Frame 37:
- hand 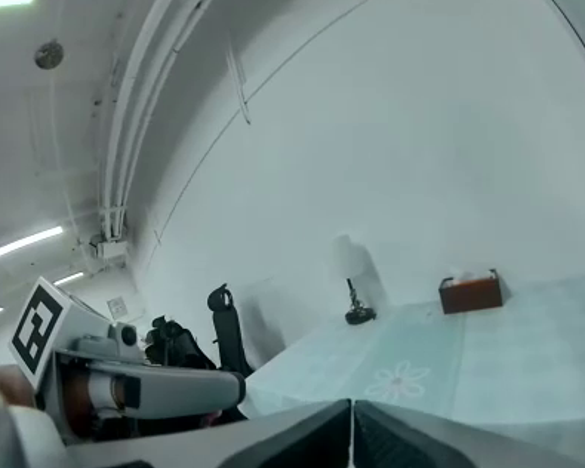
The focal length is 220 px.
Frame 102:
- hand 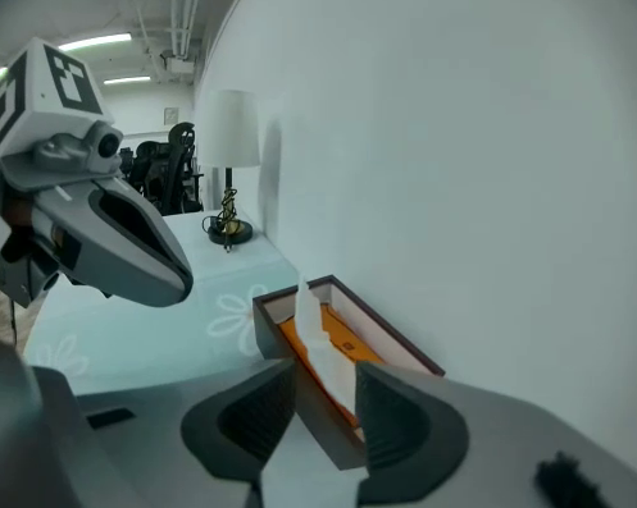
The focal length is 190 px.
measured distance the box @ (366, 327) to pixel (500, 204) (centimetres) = 21
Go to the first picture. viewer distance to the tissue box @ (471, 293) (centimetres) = 53
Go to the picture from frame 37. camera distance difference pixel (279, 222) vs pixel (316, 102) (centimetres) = 26
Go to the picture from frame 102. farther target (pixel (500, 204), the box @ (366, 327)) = box @ (366, 327)
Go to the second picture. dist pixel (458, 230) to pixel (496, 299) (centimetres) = 8
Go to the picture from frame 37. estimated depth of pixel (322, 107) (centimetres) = 104
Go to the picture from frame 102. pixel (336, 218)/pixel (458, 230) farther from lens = pixel (336, 218)
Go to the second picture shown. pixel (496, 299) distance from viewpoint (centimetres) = 14
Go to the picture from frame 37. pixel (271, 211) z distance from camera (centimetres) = 134
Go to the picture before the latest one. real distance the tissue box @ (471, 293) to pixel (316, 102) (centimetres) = 106
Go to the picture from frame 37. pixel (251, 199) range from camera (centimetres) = 147
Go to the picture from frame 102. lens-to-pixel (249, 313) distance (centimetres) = 32
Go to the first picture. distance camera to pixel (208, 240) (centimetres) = 195
